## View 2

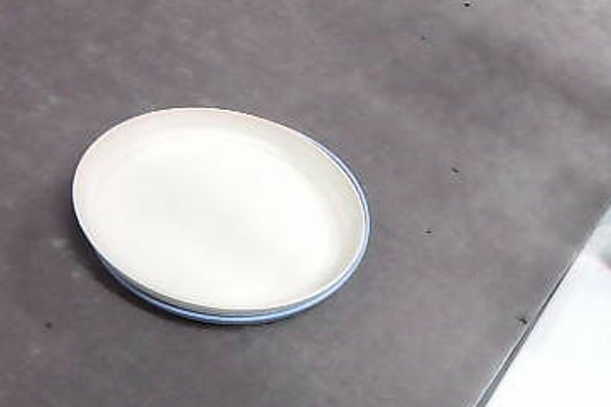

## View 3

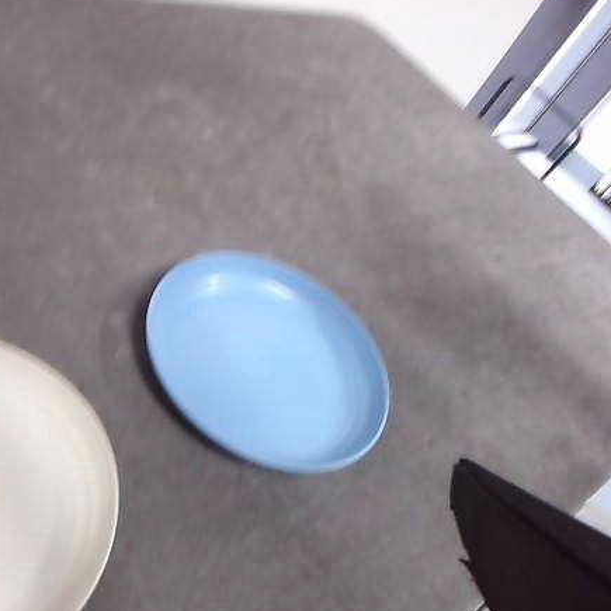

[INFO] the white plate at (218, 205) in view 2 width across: 20.5 centimeters.
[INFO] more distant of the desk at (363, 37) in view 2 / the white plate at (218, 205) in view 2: The desk.
